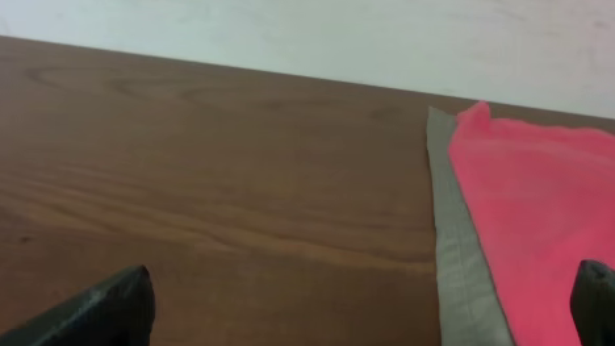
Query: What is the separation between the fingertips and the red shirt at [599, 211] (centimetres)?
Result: around 33.5 centimetres
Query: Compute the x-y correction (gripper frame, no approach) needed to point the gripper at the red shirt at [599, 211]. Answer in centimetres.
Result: right 20.3 centimetres / down 13.0 centimetres
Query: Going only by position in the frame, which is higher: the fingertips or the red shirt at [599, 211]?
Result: the red shirt at [599, 211]
